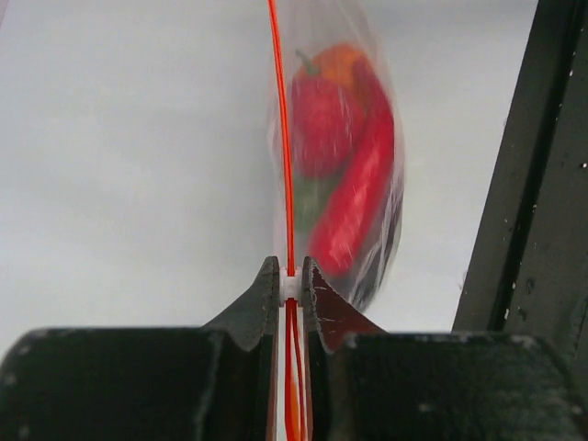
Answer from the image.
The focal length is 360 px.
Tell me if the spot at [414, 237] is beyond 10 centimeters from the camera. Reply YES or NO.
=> YES
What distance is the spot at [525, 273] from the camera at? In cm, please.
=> Estimated at 33.7 centimeters.
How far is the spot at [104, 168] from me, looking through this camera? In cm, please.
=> It's roughly 45.6 centimeters from the lens.
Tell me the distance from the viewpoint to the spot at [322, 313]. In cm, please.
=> The depth is 8.9 centimeters.
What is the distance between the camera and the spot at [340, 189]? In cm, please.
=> Somewhere near 21.8 centimeters.
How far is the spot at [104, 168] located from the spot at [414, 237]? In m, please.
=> 0.387 meters
